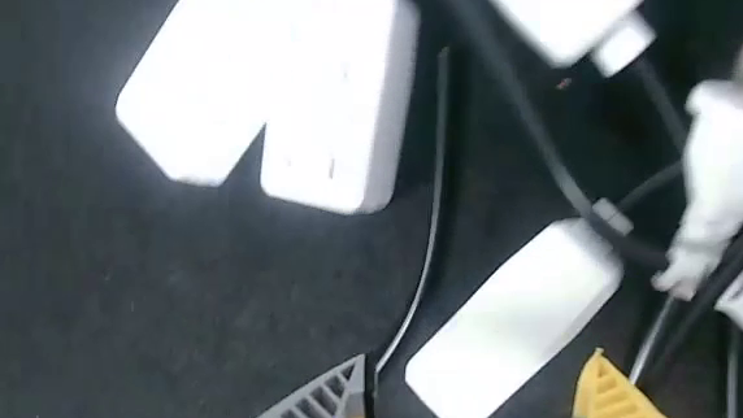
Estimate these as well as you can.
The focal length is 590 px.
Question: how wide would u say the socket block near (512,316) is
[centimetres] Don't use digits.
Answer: Two centimetres.

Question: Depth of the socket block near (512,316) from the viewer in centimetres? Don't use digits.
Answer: Twelve centimetres.

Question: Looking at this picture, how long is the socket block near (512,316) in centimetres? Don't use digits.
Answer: Five centimetres.

